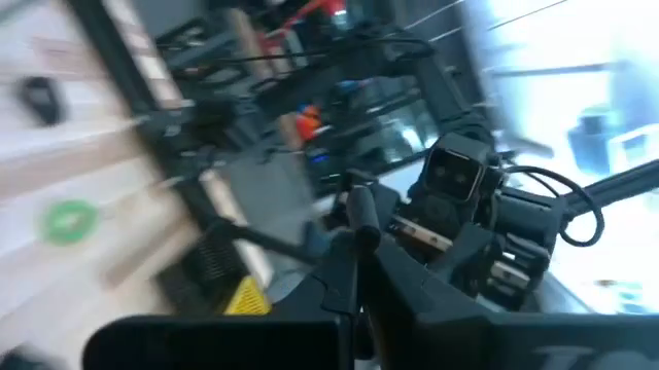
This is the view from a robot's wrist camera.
whats closer to the camera the spot at pixel column 295, row 103 or the spot at pixel column 478, row 255
Answer in a sentence.
In this photo, of the spot at pixel column 295, row 103 and the spot at pixel column 478, row 255, the one closer to the camera is the spot at pixel column 478, row 255.
Work out how far the spot at pixel column 139, row 81 is from the spot at pixel column 595, row 264. Roughly is fine. Answer in a sentence.
From the spot at pixel column 139, row 81 to the spot at pixel column 595, row 264 it is 360 cm.
Estimate depth: the spot at pixel column 587, row 75. Roughly is fine. Answer in a sentence.
The z-distance from the camera to the spot at pixel column 587, row 75 is 263 cm.
Tell me if the spot at pixel column 595, row 264 is beyond 670 cm from the camera. Write 1 for yes and 0 for no.
0
The spot at pixel column 16, row 81 — depth? Roughly is fine. Answer in a sentence.
The distance between the lens and the spot at pixel column 16, row 81 is 37 cm.
Estimate depth: the spot at pixel column 37, row 76. Roughly is fine. Answer in a sentence.
The estimated depth of the spot at pixel column 37, row 76 from the camera is 39 cm.
Estimate the distance that separates the spot at pixel column 295, row 103 and the spot at pixel column 37, row 76. Roughly is fine. Answer in a sentence.
distance from the spot at pixel column 295, row 103 to the spot at pixel column 37, row 76 is roughly 33 cm
